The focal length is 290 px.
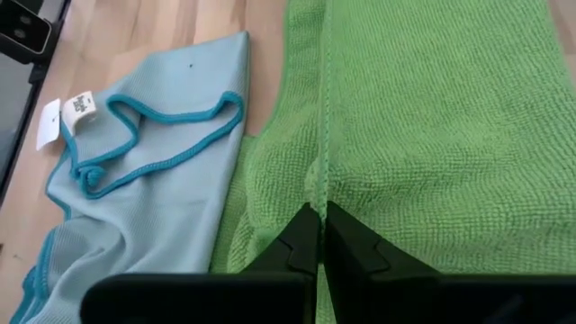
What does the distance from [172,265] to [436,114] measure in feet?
0.50

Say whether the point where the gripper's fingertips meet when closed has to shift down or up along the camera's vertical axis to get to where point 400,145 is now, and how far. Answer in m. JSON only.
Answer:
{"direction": "up", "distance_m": 0.027}

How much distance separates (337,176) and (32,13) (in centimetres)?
36.8

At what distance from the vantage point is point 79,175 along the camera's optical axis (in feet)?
0.64

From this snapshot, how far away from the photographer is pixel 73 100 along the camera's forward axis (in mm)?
222

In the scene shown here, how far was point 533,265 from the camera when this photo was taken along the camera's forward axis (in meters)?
0.11

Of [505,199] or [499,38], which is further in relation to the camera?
[499,38]

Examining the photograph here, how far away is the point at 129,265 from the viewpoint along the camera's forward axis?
0.16 m

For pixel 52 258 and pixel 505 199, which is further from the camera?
pixel 52 258

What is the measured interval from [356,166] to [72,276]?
15.5cm

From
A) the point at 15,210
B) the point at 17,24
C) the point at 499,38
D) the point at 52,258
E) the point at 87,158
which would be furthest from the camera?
the point at 17,24

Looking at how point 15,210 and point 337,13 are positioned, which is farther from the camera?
point 15,210

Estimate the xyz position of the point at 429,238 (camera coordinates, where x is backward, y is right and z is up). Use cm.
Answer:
(-11.8, 5.7, -3.1)

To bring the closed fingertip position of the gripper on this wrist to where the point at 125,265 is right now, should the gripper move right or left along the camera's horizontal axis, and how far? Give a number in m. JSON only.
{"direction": "left", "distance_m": 0.101}

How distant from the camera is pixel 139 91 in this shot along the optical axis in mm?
218

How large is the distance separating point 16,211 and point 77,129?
0.10 metres

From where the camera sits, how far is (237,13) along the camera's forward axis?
0.23 metres

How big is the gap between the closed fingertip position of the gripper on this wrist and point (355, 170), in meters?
0.03

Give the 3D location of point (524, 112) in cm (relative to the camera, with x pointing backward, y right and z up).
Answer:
(-12.8, 10.5, 2.3)

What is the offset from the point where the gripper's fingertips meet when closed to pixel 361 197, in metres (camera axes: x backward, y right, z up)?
(-0.014, 0.020, 0.004)

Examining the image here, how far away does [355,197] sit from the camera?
122mm

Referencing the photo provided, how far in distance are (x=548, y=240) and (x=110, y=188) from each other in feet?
0.76

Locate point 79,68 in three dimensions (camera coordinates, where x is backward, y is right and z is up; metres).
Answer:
(-0.284, -0.207, 0.094)

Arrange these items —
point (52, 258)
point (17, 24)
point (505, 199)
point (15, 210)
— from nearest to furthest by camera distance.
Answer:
point (505, 199) < point (52, 258) < point (15, 210) < point (17, 24)

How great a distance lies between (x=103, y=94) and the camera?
0.23m

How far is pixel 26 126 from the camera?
281 millimetres

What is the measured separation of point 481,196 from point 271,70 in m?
0.14
